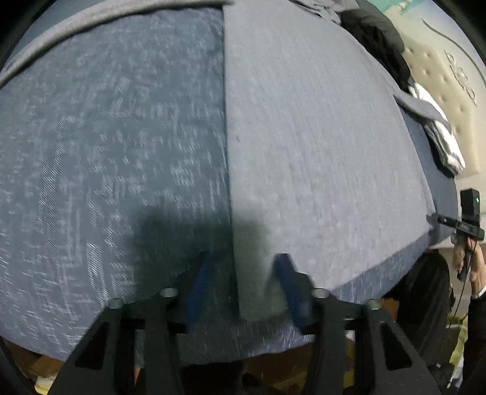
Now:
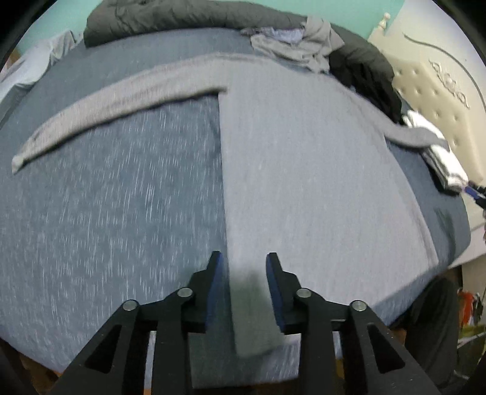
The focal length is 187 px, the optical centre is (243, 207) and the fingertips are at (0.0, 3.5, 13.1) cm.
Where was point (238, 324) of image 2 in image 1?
[242, 285]
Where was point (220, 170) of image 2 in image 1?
[220, 67]
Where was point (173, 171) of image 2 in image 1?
[157, 64]
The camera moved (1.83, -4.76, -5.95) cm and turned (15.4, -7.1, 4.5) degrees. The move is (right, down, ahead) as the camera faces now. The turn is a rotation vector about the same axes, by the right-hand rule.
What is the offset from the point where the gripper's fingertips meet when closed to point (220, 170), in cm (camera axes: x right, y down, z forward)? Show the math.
In image 1: (220, 67)
Lens distortion: too large to triangulate
Depth ≈ 25.0 cm
Right of the camera = (x − centre x) × depth / focal length = (220 − 243) × 25.0 / 187 = -3.1 cm
Down from the camera = (y − centre y) × depth / focal length = (170 − 207) × 25.0 / 187 = -4.9 cm
Offset = (right, down, depth) − fingertips = (-3.1, -4.9, 25.0) − (0.0, 3.5, 13.1) = (-3.1, -8.4, 11.9) cm
If I closed now, would that point be between the fingertips? no
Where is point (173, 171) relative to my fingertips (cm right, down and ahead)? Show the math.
In image 1: (157, 64)
Lens distortion: too large to triangulate
Depth ≈ 23.2 cm
Right of the camera ≈ -9.2 cm
Down from the camera ≈ -4.7 cm
Offset = (right, down, depth) − fingertips = (-9.2, -4.7, 23.2) − (0.0, 3.5, 13.1) = (-9.2, -8.2, 10.1) cm
If I closed now, would that point be between the fingertips? no
